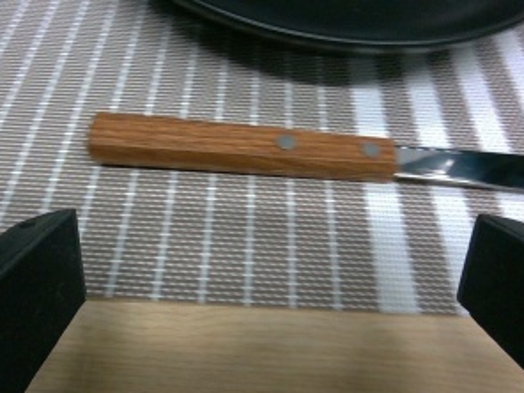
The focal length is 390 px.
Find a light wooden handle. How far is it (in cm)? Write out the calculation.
Position in the image: (135, 140)
Endpoints: (89, 137), (394, 160)
Apparent span = √((394 − 89)² + (160 − 137)²) = 306 px
Real span ≈ 9.5 cm
Depth = focal length × real span / apparent span = 390 × 9.5 / 306 = 12.1 cm
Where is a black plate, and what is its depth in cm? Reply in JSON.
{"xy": [346, 25], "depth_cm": 13.8}
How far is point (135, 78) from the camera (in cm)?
14.7
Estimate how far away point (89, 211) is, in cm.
11.9
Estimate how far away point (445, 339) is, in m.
0.10
